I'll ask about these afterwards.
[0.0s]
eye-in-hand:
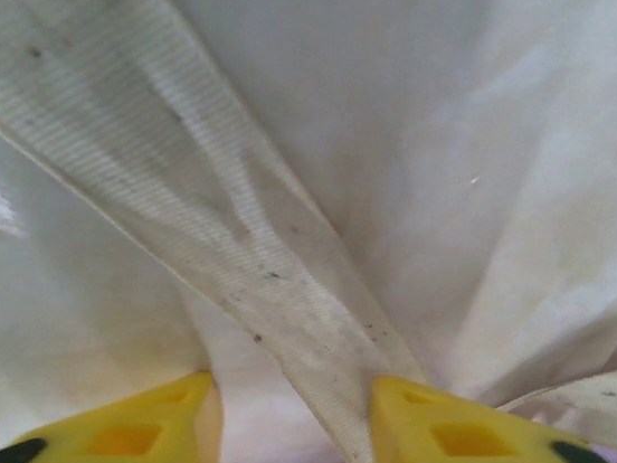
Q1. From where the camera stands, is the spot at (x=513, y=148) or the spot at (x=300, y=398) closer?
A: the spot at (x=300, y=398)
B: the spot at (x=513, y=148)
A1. B

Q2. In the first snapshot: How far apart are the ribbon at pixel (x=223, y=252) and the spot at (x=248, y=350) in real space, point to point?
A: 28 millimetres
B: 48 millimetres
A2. A

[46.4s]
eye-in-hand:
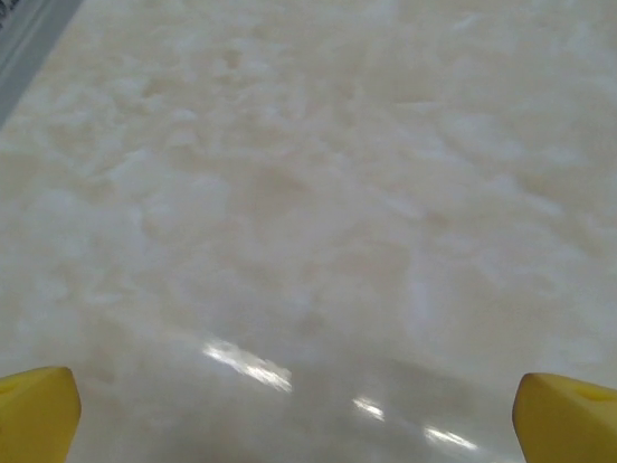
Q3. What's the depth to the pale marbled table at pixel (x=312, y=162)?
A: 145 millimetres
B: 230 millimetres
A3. B

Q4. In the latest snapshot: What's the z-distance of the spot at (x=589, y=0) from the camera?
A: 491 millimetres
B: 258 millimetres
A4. B

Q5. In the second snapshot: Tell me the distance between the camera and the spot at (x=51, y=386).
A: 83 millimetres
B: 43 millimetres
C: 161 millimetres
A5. A

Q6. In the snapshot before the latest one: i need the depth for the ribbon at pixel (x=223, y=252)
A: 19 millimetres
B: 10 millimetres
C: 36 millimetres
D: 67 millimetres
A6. D

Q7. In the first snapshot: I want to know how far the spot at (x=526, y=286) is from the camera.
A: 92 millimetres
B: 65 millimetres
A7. A

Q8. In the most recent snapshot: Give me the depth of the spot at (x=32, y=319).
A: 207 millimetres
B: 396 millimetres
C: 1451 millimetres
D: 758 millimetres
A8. A

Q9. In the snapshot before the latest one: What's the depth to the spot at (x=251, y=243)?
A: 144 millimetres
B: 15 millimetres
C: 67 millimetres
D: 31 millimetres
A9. C

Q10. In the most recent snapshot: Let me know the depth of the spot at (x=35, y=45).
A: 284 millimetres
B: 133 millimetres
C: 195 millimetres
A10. A

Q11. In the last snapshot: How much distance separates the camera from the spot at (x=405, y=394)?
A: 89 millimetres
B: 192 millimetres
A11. B

